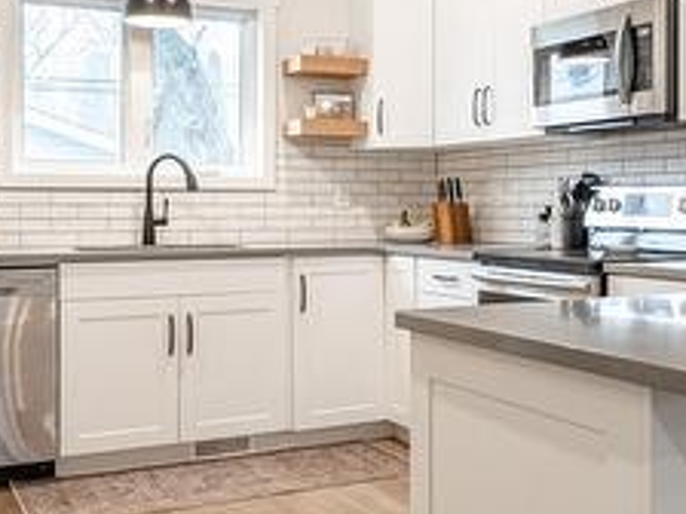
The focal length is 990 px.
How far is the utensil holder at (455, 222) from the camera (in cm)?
504.7
